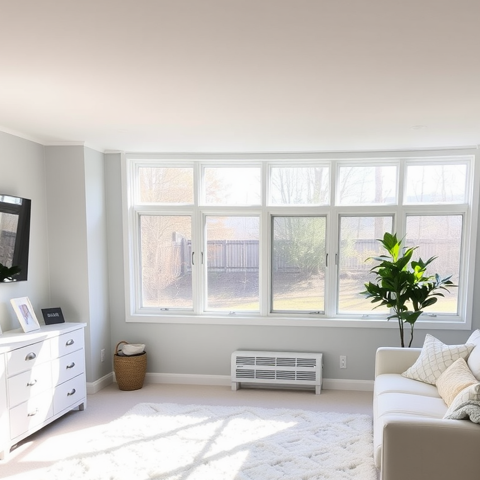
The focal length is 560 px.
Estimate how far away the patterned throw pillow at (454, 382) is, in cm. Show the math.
Opposite edges: (439, 395), (469, 369)
Physical span ≈ 27.3 cm
Span in pixels = √((469 - 439)² + (395 - 369)²) = 40 px
Distance from the camera = focal length × physical span / span in pixels = 560 × 27.3 / 40 = 382.2 cm
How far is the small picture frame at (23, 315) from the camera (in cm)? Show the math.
Opposite edges: (18, 297), (32, 331)
Physical span ≈ 30.9 cm
Span in pixels = √((32 - 18)² + (331 - 297)²) = 37 px
Distance from the camera = focal length × physical span / span in pixels = 560 × 30.9 / 37 = 467.7 cm
